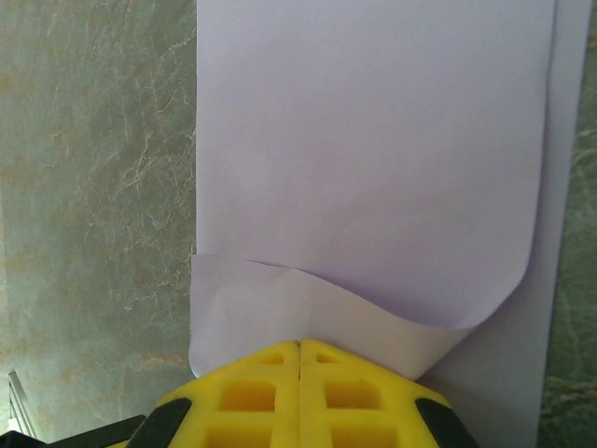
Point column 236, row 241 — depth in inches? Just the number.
4.5
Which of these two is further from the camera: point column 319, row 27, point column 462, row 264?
point column 319, row 27
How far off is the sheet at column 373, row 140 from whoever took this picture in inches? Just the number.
3.1
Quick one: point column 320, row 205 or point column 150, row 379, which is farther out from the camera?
point column 150, row 379
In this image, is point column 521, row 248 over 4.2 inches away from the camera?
no
